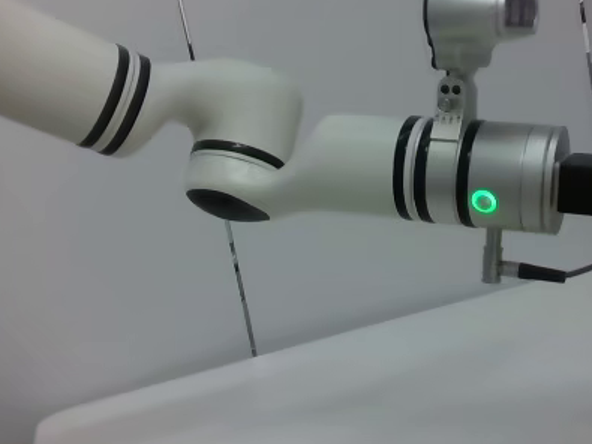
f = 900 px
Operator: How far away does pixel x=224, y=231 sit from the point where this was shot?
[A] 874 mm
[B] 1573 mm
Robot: A
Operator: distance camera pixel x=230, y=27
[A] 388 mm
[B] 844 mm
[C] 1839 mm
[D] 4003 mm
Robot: B
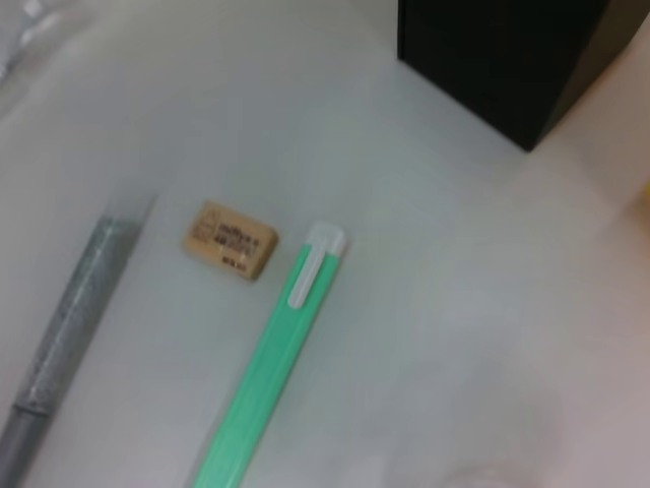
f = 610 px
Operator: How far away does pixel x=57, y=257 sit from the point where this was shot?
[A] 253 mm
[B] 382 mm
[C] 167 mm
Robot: A
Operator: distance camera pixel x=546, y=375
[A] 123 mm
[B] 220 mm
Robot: B
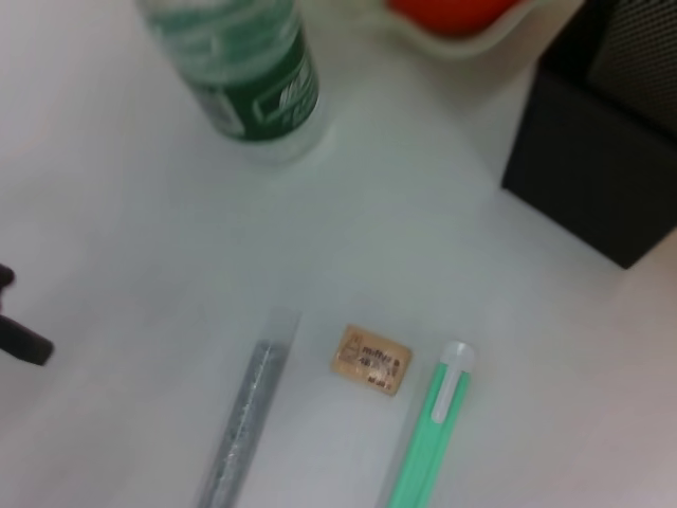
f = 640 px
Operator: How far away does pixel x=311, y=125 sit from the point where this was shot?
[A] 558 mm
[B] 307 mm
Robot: B
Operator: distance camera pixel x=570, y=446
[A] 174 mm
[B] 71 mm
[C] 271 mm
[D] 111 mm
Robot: C
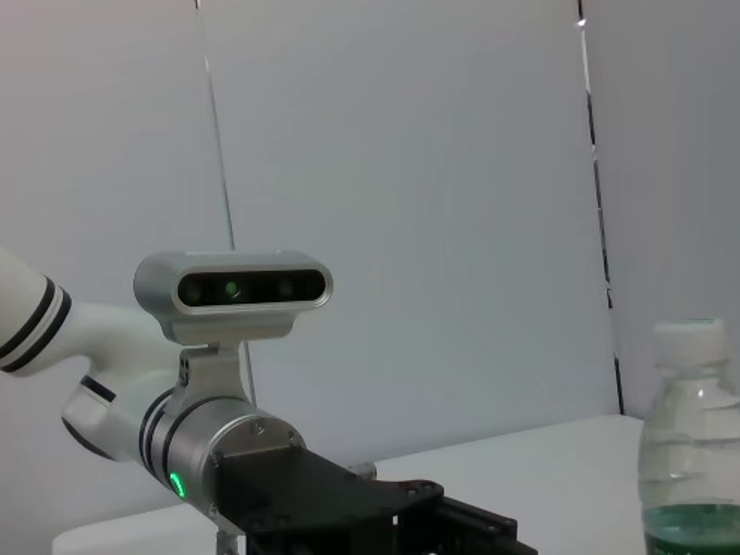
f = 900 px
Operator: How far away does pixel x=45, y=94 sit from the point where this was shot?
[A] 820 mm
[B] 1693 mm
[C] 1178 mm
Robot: A
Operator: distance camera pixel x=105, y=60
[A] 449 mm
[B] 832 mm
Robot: B
